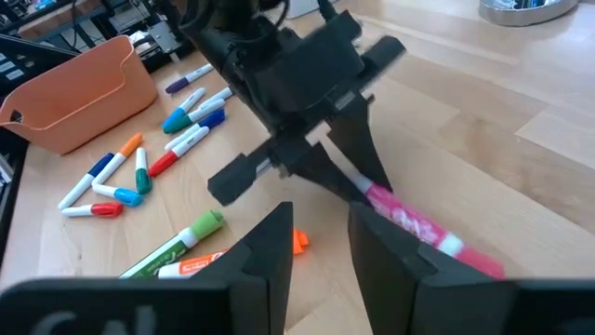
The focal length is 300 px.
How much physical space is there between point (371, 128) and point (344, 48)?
0.440 feet

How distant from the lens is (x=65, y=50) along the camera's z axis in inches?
19.91

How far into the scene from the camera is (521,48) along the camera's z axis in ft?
1.033

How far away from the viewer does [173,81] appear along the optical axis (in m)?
0.517

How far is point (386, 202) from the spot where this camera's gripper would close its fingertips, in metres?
0.114

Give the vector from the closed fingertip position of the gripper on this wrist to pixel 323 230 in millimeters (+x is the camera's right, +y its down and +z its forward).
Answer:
(11, 31, 131)

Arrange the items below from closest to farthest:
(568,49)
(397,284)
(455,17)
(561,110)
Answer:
(397,284) → (561,110) → (568,49) → (455,17)

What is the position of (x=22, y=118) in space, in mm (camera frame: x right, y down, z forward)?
(-425, -76, 465)

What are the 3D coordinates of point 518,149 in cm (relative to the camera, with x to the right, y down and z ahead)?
(17.5, -1.5, 23.7)

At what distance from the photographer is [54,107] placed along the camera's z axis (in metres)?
0.511

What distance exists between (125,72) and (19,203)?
22.7 cm

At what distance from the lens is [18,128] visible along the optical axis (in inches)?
16.20

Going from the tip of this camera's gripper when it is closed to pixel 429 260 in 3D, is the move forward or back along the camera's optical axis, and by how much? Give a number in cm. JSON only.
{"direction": "back", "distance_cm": 4.3}

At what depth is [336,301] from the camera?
202mm

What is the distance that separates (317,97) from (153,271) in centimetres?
19.4

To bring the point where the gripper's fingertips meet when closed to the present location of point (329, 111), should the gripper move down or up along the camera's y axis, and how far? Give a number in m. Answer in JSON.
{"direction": "up", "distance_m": 0.058}

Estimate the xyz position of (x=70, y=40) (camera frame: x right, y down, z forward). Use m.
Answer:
(-1.202, -0.675, 1.589)

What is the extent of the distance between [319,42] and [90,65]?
509 millimetres

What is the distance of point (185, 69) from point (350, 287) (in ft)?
1.573

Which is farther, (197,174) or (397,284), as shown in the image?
(197,174)

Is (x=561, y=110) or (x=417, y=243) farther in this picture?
(x=561, y=110)

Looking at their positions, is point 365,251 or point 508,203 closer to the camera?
point 365,251

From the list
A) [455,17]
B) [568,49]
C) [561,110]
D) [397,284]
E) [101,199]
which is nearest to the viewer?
[397,284]

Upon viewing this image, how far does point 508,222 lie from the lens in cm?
20.3

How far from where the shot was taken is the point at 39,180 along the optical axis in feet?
1.404

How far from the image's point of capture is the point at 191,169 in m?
0.342

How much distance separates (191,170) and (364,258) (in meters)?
0.289
